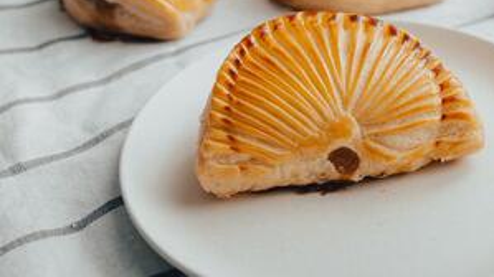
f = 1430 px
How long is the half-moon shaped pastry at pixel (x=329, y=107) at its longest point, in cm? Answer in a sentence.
Taking its longest dimension, the half-moon shaped pastry at pixel (x=329, y=107) measures about 12.7 cm.
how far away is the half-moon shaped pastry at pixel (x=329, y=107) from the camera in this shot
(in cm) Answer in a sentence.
Judging by eye, the half-moon shaped pastry at pixel (x=329, y=107) is 68.8 cm from the camera.
